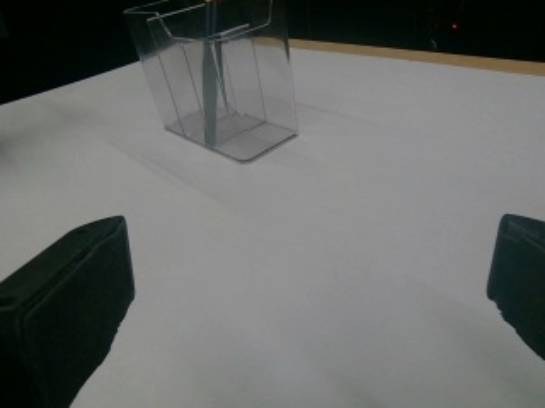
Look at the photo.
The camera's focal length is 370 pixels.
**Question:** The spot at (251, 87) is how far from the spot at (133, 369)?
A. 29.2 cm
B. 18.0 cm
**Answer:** B

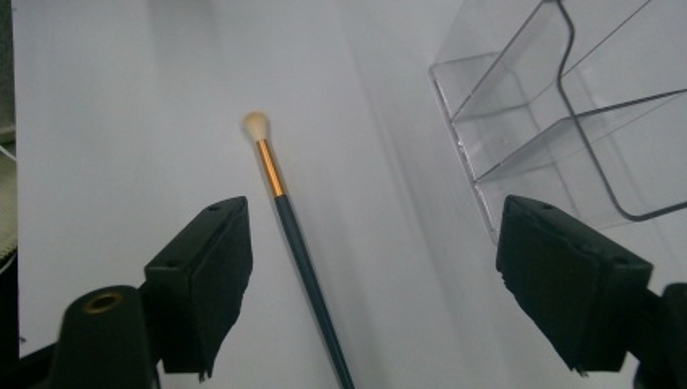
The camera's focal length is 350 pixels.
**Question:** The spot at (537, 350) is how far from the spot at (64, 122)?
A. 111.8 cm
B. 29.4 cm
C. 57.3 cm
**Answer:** B

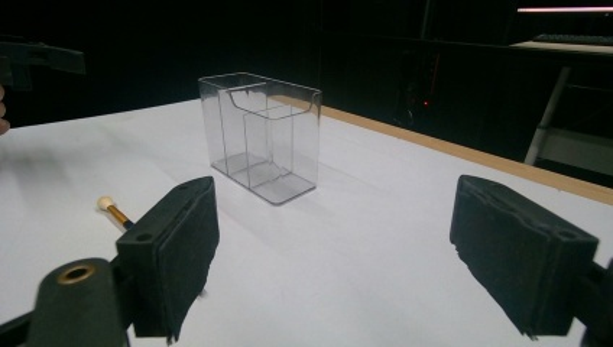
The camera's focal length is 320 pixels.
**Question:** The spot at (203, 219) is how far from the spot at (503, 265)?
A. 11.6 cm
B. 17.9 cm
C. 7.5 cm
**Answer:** C

